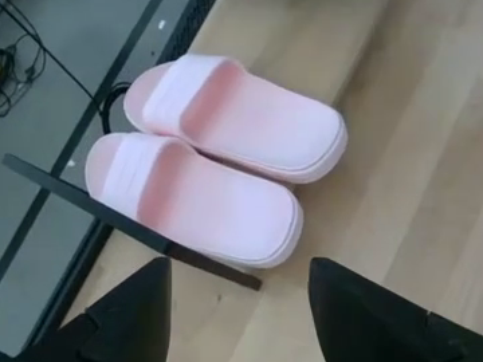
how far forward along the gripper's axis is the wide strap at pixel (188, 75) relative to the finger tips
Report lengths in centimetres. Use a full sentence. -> Ignoring sideways offset, the wide strap at pixel (188, 75) is ahead of the fingertips along the approach axis by 35.6 cm.
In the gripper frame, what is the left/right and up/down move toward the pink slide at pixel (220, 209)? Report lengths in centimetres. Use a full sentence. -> The in-plane displacement from the gripper axis to the pink slide at pixel (220, 209) amounts to 0.3 cm to the right and 8.4 cm down.
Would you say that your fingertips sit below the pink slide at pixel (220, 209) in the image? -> Yes.
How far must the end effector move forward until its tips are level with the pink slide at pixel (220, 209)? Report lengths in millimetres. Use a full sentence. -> The along-axis distance from the fingertips to the pink slide at pixel (220, 209) works out to 275 mm.
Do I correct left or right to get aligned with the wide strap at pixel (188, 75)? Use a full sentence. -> To grasp the wide strap at pixel (188, 75), the jaws have to slide left.
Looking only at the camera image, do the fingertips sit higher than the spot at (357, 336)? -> Yes.
